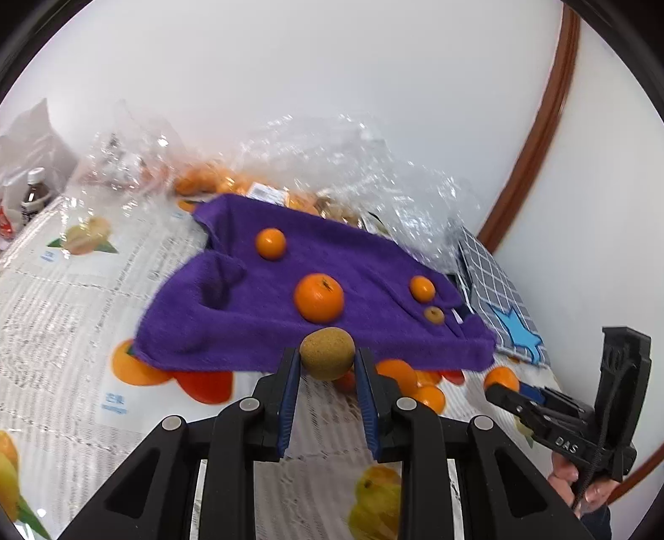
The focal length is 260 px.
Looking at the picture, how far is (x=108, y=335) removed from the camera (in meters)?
0.12

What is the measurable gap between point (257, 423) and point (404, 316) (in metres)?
0.25

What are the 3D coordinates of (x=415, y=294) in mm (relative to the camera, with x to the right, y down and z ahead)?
(112, 32, 336)

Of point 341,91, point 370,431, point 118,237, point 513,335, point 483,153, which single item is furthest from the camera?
point 483,153

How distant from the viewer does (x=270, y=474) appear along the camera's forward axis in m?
0.10

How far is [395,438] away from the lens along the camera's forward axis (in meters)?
0.07

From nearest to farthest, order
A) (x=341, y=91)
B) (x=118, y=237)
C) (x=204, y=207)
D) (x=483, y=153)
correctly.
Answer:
(x=118, y=237)
(x=204, y=207)
(x=341, y=91)
(x=483, y=153)

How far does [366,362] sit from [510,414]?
0.885ft

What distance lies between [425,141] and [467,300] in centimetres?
35.8

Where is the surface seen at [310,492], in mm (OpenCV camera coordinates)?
(-11, 121, 103)

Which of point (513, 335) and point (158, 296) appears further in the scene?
point (513, 335)

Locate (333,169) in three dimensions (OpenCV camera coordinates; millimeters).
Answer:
(4, -177, 433)

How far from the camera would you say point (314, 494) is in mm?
103

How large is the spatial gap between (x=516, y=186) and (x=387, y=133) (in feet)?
1.46

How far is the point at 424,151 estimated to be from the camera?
20.49 inches

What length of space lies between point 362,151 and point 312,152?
0.10m

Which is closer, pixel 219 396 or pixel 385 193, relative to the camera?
pixel 219 396

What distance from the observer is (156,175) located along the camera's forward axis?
0.807ft

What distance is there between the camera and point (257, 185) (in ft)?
1.22

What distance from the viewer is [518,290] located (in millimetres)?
595

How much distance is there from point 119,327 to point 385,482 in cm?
20.6

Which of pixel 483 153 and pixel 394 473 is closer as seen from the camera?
pixel 394 473

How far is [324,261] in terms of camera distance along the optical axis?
0.32 m
